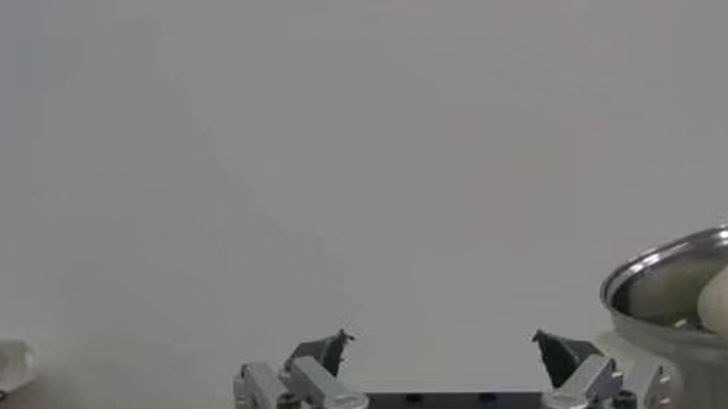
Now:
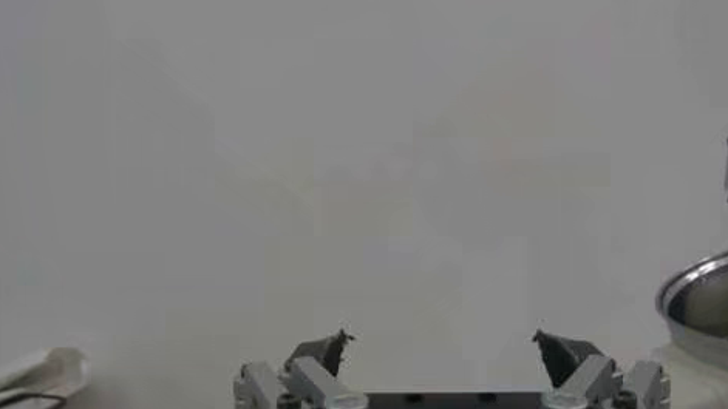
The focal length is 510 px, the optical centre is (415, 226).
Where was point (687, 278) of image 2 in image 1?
[631, 270]
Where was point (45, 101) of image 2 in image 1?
out of view
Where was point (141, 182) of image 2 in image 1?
[93, 170]
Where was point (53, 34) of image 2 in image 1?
[0, 14]
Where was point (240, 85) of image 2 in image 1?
[197, 72]
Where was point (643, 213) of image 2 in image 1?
[601, 209]
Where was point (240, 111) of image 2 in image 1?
[197, 99]
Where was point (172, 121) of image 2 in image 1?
[126, 107]
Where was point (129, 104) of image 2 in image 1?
[81, 89]
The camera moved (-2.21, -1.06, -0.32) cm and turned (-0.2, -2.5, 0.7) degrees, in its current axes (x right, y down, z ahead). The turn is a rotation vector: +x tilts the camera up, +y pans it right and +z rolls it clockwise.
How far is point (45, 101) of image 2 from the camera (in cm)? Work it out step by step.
Match in image 1: out of view, so can't triangulate
Depth ≈ 63.3 cm
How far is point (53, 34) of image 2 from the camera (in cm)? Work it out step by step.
Match in image 1: (0, 14)
Lens distortion: small
Without the rotation = (0, 14) rotated by (0.2, 2.5, -0.7) degrees = (33, 24)
Parallax in x = 33 - 53 = -20 px
Pixels from centre = 33 - 415 = -382 px
Depth = (focal length · move right - pixels from centre · move ahead) / parallax = (510 · (-2.21) - (-382) · (-0.32)) / (-20) = (-1127.1 - 122.24) / (-20) = -1249.34 / (-20) = 62.5 cm
